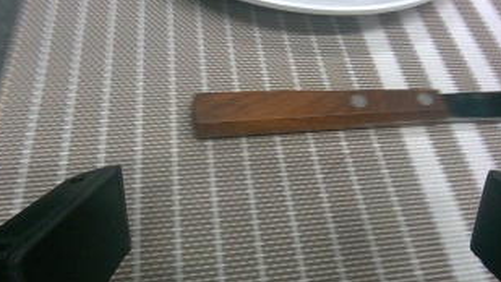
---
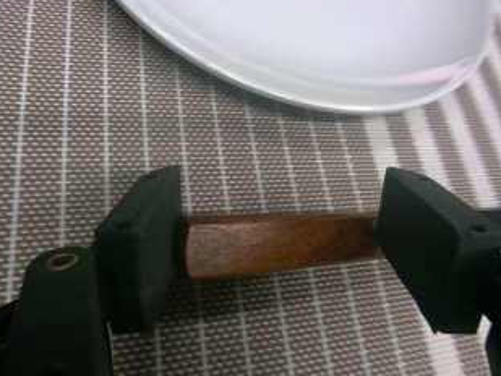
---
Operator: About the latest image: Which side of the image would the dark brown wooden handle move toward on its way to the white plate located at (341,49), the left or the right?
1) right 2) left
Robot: 1
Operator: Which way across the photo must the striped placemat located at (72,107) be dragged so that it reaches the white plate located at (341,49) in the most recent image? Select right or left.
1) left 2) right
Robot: 2
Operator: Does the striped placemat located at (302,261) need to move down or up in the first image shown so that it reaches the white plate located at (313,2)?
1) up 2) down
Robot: 1
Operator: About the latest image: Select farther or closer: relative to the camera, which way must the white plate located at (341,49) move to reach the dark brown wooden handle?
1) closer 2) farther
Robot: 1
